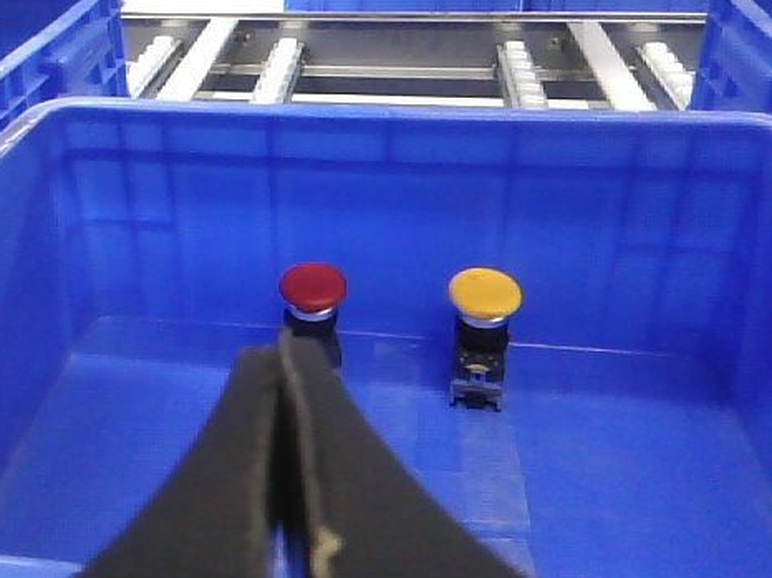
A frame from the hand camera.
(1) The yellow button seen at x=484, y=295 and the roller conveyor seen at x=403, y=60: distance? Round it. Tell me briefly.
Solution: Estimated: 21 inches.
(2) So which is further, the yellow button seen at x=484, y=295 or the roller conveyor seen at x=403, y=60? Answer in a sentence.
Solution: It's the roller conveyor.
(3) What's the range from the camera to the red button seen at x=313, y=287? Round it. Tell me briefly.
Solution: Close to 17 inches.
